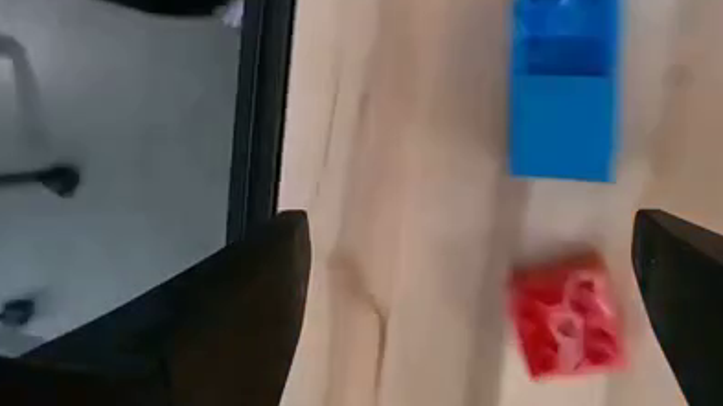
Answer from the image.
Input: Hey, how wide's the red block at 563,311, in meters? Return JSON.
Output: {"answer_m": 0.032}
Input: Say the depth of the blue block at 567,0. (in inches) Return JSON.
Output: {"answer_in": 6.9}
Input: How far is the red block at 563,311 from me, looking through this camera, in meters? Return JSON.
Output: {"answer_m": 0.189}
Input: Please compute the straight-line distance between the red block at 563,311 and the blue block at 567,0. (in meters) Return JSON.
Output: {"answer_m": 0.096}
